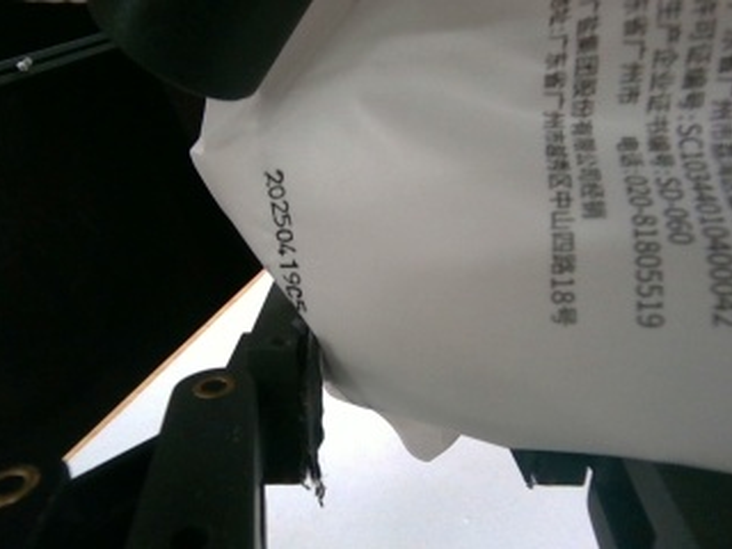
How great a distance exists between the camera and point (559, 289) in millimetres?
62

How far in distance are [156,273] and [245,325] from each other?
28.44 inches

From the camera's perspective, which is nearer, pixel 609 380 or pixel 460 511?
pixel 609 380

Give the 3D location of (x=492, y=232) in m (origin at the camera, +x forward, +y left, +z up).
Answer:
(0.065, -0.017, 0.006)

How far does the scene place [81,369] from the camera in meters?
0.934

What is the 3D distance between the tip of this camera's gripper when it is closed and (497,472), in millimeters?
152

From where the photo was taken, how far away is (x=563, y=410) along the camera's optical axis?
0.066 meters

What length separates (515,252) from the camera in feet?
0.210

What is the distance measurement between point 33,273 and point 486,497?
93.7 cm

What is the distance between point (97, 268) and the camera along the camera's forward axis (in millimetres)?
974

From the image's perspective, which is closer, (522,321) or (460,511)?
(522,321)

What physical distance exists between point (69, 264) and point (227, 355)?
0.692m

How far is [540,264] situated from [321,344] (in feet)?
0.129

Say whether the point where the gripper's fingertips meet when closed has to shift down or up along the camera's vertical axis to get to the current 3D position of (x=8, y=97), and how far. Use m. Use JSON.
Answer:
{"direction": "up", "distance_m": 0.326}

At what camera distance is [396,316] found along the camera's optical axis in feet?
0.245

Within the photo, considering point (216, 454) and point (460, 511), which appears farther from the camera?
point (460, 511)

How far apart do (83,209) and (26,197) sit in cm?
10.0

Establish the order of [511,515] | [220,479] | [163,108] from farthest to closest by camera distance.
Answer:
[163,108]
[511,515]
[220,479]

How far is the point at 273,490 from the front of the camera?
268 mm

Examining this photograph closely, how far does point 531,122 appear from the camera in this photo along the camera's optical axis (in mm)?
63

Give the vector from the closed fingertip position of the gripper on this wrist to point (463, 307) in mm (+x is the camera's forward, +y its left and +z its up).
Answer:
(-44, -6, 2)

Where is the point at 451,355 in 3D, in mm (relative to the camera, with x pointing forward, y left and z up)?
(72, -12, -12)

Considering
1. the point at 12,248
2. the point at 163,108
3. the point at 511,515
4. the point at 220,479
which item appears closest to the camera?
the point at 220,479

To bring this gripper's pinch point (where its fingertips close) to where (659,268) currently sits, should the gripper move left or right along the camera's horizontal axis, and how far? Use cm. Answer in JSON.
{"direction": "right", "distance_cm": 2.7}

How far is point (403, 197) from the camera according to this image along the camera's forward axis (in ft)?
0.232

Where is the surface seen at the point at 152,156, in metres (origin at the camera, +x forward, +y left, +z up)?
(1.108, 0.480, 0.265)

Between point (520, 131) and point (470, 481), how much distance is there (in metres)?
0.202
